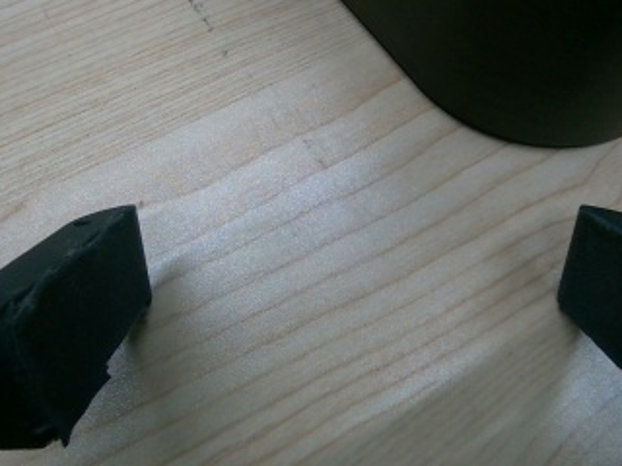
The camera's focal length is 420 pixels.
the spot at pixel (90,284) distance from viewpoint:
0.067 m
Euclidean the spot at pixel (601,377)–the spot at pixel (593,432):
0.012 m
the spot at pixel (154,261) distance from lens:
0.100 m
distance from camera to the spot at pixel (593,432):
0.085 m
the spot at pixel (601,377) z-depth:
0.089 m
